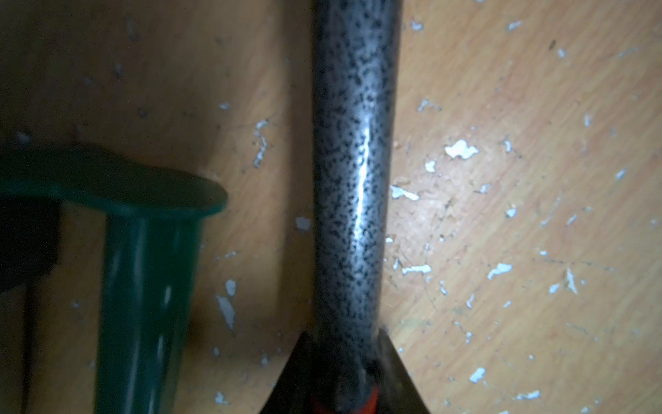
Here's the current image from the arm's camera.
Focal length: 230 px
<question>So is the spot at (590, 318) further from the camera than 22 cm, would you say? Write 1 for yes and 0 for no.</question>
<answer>0</answer>
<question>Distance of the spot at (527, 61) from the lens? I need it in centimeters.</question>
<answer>7.6</answer>
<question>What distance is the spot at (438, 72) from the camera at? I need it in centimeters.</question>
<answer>7.5</answer>
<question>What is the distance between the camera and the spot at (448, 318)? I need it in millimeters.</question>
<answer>99</answer>
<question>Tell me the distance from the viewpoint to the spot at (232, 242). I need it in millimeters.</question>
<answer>84</answer>
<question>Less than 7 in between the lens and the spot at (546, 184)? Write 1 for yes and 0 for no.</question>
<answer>1</answer>
